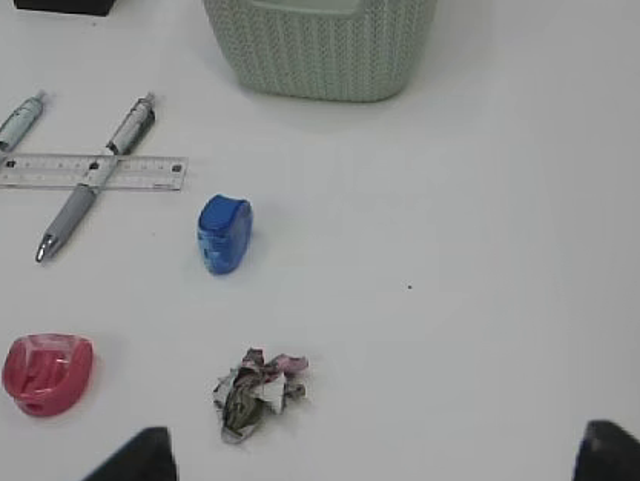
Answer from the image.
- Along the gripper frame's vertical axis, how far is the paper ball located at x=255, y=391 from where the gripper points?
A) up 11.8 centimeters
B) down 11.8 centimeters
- B)
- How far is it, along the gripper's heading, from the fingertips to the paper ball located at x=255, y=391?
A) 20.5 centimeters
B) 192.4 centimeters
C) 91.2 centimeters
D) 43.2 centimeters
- A)
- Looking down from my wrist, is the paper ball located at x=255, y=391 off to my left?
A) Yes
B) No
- A)
